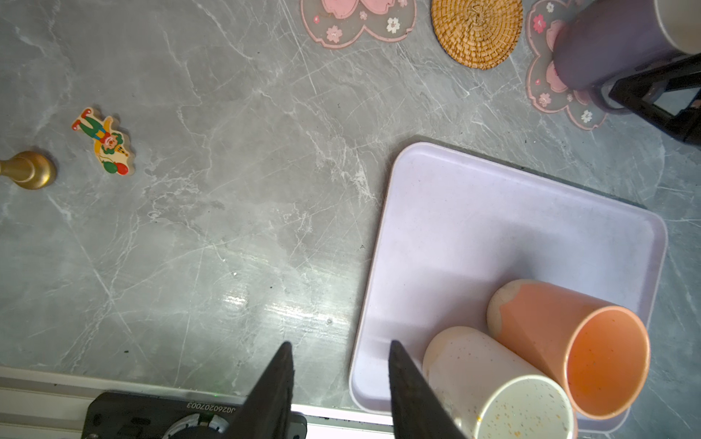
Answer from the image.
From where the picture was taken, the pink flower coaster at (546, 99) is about 29.6 centimetres away.
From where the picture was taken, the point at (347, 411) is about 27.0 centimetres away.
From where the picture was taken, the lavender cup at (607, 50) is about 24.5 centimetres away.
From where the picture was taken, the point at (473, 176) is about 28.0 centimetres away.
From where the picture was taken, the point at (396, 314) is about 27.1 centimetres away.
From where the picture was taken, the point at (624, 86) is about 24.1 centimetres away.
